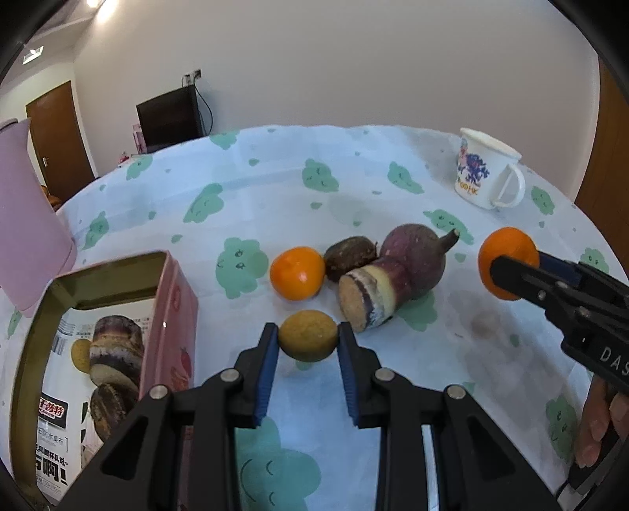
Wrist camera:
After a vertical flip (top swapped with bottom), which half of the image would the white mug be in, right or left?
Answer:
right
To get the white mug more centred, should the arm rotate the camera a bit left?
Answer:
no
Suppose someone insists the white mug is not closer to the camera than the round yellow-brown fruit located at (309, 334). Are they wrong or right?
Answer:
right
